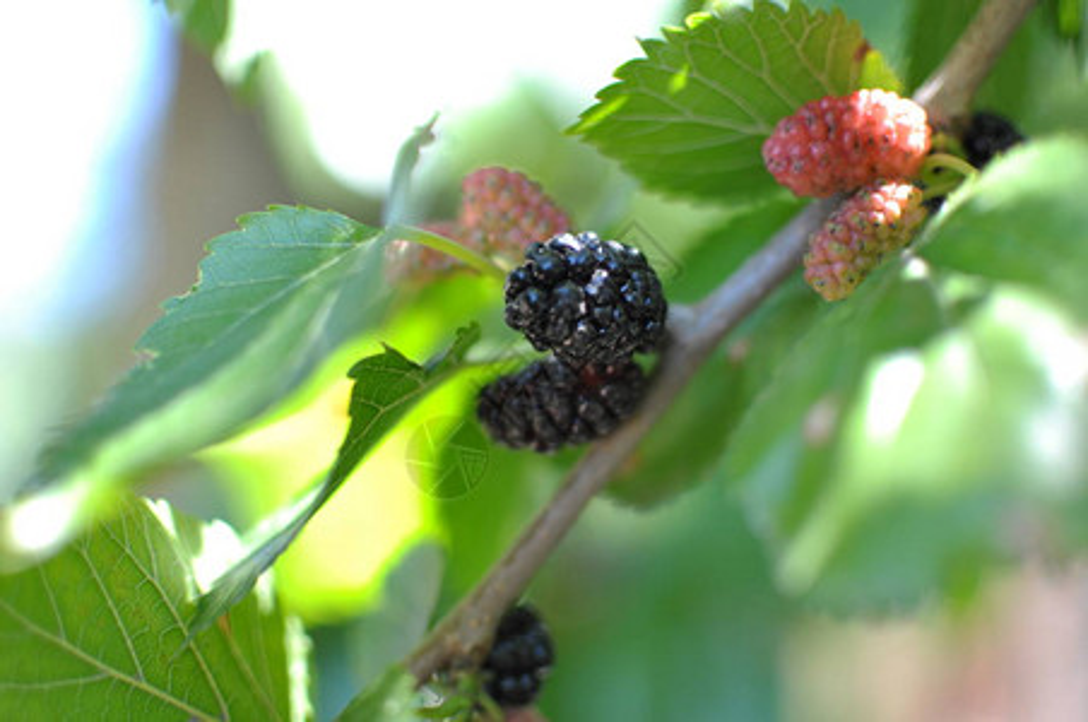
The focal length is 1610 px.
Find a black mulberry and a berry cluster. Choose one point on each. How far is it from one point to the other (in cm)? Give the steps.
Black mulberry: pixel (559, 403), depth ≈ 19.0 cm
Berry cluster: pixel (581, 342), depth ≈ 17.6 cm
Gap across the image ≈ 0.7 cm
Depth gap = 19.0 − 17.6 = 1.4 cm
Total distance = √(gap across the image² + depth gap²) = √(0.7² + 1.4²) = 1.6 cm
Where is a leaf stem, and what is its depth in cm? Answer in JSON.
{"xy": [451, 251], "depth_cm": 18.2}
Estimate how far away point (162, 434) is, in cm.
13.9
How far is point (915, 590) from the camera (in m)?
0.14
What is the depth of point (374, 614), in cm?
25.3
